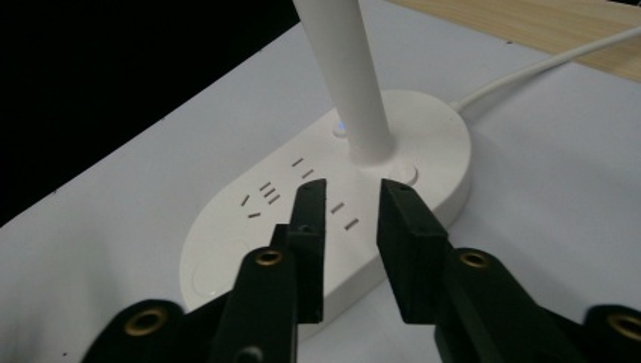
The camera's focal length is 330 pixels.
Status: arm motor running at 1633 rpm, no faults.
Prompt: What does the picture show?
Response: A dark gripper is held over a white base with socket slots, an upright pole and a cord, resting on a pale surface.

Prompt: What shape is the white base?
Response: It is an elongated oval with rounded ends.

Prompt: pixel 431,330 vs pixel 103,210, which is further away
Response: pixel 103,210

Prompt: In this image, which is closer: the white lamp pole at 343,83 or the small round button at 404,173?
Response: white lamp pole

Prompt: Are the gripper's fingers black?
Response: Yes, they are black.

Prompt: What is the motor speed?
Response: The motor is running at 1633 rpm.

